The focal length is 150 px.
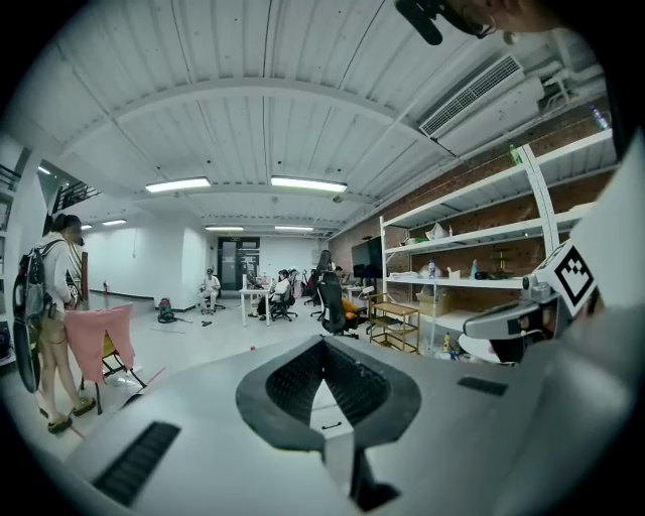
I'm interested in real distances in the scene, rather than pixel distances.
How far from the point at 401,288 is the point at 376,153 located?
235.0 cm

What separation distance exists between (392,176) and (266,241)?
476.1cm

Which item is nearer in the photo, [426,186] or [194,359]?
[194,359]

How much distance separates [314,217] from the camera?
477.4 cm

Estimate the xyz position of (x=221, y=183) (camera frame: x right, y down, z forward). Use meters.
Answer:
(-1.941, -1.553, 2.524)

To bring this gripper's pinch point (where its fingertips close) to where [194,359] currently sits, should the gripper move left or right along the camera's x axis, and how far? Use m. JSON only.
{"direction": "left", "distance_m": 1.616}

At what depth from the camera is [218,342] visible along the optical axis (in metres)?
2.02

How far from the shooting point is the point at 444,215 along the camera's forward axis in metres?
1.66

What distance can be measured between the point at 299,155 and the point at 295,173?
1.588 ft

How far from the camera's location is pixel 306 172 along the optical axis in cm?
248.4

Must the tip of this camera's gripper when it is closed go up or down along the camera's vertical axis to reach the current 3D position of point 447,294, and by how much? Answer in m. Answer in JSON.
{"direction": "down", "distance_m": 0.316}

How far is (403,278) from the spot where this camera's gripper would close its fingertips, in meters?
2.06

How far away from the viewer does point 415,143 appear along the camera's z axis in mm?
1616

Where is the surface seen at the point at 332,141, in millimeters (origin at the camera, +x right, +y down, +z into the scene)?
(174, -1638, 1749)

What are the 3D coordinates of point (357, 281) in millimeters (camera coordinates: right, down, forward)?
(962, 500, 3774)

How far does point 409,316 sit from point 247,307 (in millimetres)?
4188

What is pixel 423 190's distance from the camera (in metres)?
2.09

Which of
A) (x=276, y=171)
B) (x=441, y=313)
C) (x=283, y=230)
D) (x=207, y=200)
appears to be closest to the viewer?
(x=441, y=313)

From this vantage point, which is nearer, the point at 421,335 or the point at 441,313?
the point at 441,313

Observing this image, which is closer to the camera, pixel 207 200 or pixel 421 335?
pixel 421 335

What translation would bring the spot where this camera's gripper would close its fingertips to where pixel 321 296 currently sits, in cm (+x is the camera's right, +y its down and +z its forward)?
(3.2, 45.4, 207.0)

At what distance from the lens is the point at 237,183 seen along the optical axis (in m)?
2.61

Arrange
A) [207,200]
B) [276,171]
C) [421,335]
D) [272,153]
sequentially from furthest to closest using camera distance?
[207,200]
[276,171]
[272,153]
[421,335]

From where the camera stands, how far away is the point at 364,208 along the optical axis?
3.92 meters

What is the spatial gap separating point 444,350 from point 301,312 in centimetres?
328.8

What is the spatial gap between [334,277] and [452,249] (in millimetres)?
1682

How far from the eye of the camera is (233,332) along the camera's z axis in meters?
2.49
